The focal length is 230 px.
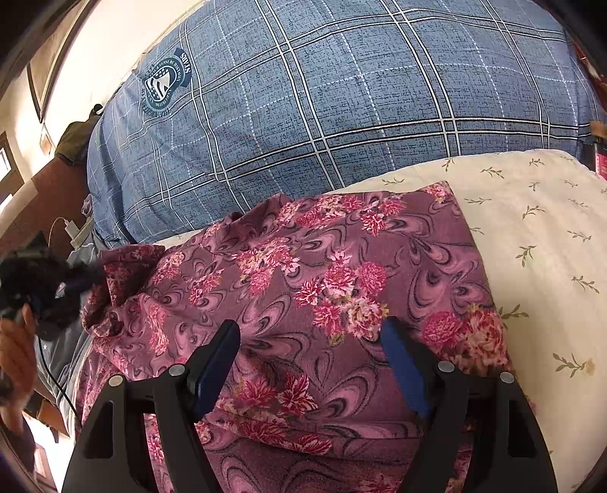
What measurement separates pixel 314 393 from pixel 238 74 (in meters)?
0.36

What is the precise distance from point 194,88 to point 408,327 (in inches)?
16.17

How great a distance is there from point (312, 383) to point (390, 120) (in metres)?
0.26

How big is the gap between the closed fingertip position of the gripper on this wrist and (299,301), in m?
0.02

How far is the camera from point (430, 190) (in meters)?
0.17

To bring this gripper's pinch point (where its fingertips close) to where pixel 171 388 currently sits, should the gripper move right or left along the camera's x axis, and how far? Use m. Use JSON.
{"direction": "left", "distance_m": 0.046}

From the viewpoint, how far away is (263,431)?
0.09 m

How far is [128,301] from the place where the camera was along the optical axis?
0.21 meters

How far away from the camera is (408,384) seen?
70mm

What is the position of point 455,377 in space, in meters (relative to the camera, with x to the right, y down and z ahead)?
(0.051, 0.041, 0.060)

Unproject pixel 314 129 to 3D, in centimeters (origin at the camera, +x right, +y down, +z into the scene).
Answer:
(0.8, -15.3, 24.7)

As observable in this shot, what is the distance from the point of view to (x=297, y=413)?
0.304 ft

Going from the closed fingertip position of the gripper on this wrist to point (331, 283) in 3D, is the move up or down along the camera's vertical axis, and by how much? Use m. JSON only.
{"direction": "up", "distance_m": 0.021}

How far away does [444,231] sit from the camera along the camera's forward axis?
5.27 inches

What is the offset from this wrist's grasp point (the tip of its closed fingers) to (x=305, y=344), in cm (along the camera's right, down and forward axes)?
(-0.2, 0.9, -1.1)

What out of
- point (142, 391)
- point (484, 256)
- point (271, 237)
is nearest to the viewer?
point (142, 391)

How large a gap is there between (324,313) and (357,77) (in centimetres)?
25.0

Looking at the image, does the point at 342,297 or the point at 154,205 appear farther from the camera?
the point at 154,205

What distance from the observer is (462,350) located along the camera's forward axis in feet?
0.27

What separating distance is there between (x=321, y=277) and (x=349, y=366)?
0.06m

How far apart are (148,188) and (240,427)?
46.4 centimetres

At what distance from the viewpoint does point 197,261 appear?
0.23m

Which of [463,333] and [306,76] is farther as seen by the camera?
[306,76]

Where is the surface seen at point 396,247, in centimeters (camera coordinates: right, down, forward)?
(5.6, -0.7, 14.0)

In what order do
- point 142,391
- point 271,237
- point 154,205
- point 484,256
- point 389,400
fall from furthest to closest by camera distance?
point 154,205 → point 271,237 → point 484,256 → point 389,400 → point 142,391

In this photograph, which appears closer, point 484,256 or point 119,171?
point 484,256

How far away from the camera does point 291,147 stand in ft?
0.87
